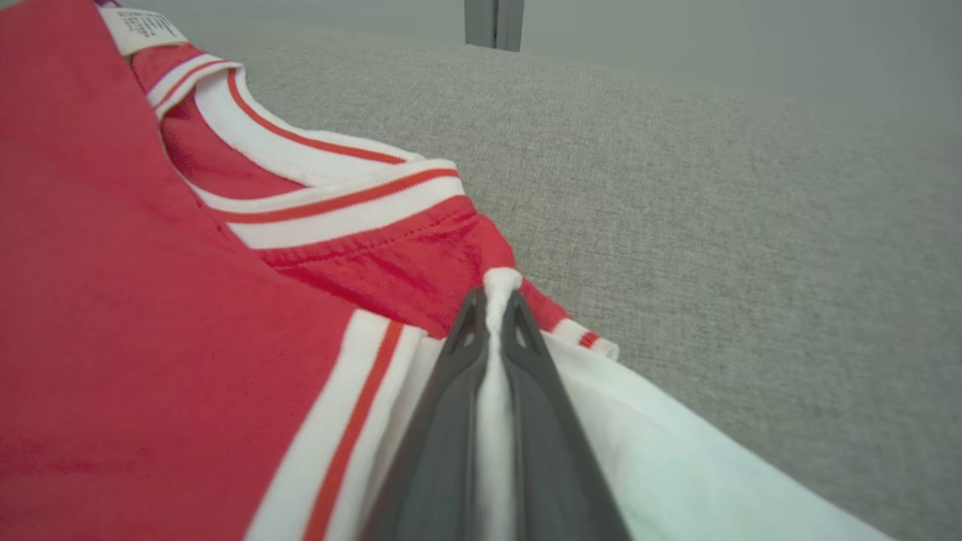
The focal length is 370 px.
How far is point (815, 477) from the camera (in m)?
0.080
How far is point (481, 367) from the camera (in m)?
0.075
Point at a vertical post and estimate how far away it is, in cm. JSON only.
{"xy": [488, 22], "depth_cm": 47.4}
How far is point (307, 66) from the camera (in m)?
0.186
